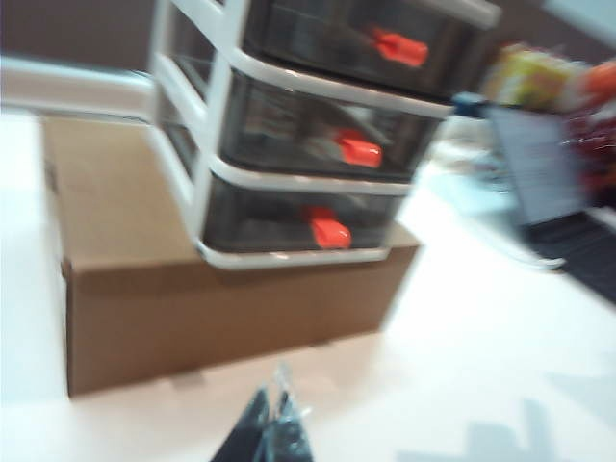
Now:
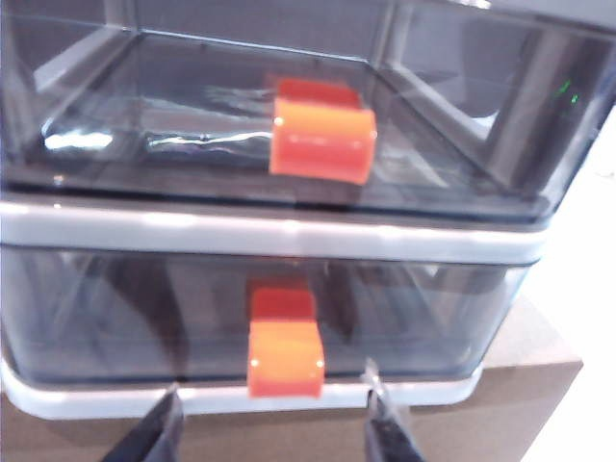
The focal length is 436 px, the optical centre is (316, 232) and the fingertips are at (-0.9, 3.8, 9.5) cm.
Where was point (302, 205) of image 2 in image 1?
[342, 173]
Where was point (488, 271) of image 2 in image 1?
[391, 199]
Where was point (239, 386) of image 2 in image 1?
[303, 250]
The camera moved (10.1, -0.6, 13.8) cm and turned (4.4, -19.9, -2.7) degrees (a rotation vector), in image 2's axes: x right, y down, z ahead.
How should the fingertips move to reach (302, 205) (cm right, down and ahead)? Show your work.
In image 1: (342, 173)
Lens distortion: small
Corrected for the turn = (342, 173) rotated by (-4.4, 19.9, 2.7) degrees = (505, 209)
Disparity in x = 505 - 302 = 203 px
Pixels from centre = 505 - 316 = 189 px
Depth = (focal length × move right - pixels from centre × move ahead) / disparity = (436 × 10.1 - 189 × 13.8) / 203 = (4403.6 - 2608.2) / 203 = 1795.4 / 203 = 8.8 cm
Right of the camera = (x - centre x) × depth / focal length = (302 - 316) × 8.8 / 436 = -0.3 cm
Down from the camera = (y - centre y) × depth / focal length = (205 - 232) × 8.8 / 436 = -0.5 cm
From the fingertips = (right, down, depth) - fingertips = (-0.3, -0.5, 8.8) - (-0.9, 3.8, 9.5) = (0.6, -4.3, -0.7) cm
Between the fingers? no
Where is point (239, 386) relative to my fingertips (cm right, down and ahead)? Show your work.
In image 1: (303, 250)
Lens distortion: small
Corrected for the turn = (303, 250) rotated by (-4.4, 19.9, 2.7) degrees = (458, 289)
Disparity in x = 458 - 239 = 219 px
Pixels from centre = 458 - 316 = 142 px
Depth = (focal length × move right - pixels from centre × move ahead) / disparity = (436 × 10.1 - 142 × 13.8) / 219 = (4403.6 - 1959.6) / 219 = 2444 / 219 = 11.2 cm
Right of the camera = (x - centre x) × depth / focal length = (239 - 316) × 11.2 / 436 = -2.0 cm
Down from the camera = (y - centre y) × depth / focal length = (386 - 232) × 11.2 / 436 = 4.0 cm
From the fingertips = (right, down, depth) - fingertips = (-2.0, 4.0, 11.2) - (-0.9, 3.8, 9.5) = (-1.1, 0.2, 1.7) cm
Between the fingers? maybe
